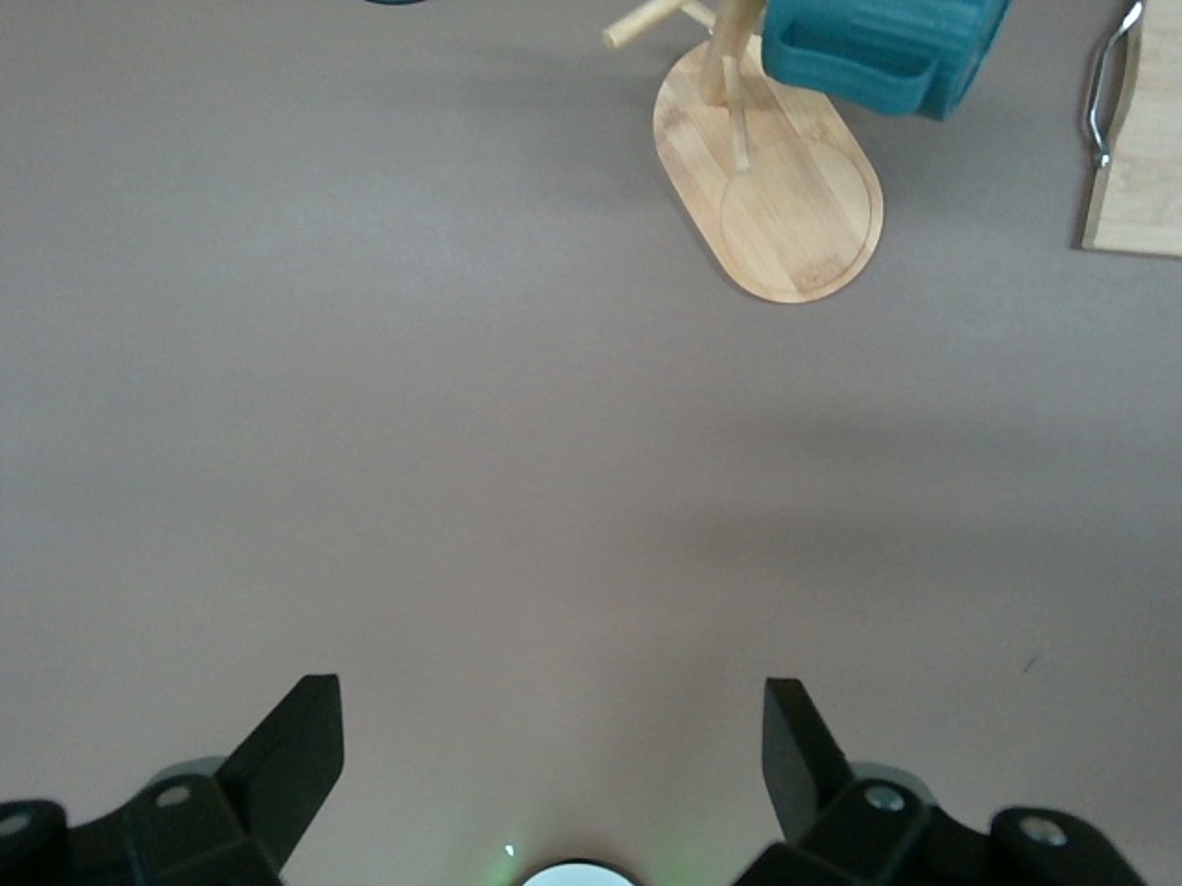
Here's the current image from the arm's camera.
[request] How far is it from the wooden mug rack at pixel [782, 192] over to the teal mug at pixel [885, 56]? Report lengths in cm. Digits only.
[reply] 24.2
